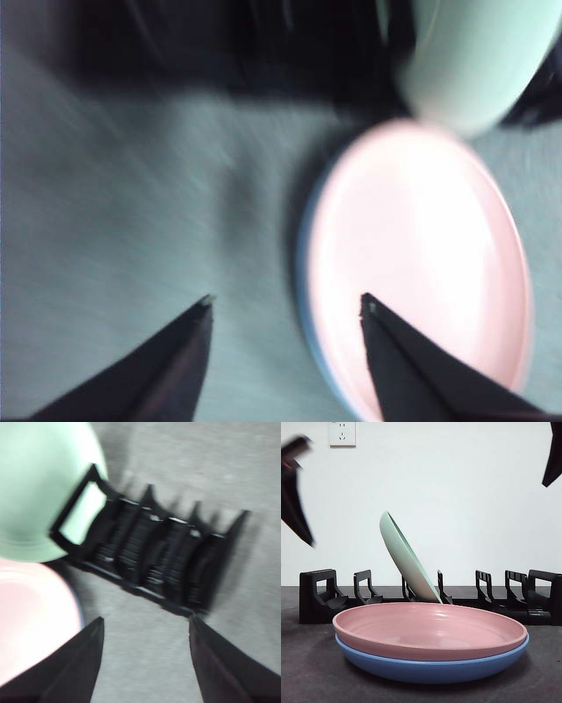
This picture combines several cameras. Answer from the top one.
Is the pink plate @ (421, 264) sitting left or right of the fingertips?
right
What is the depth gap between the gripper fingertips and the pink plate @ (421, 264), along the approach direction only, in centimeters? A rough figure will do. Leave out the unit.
15
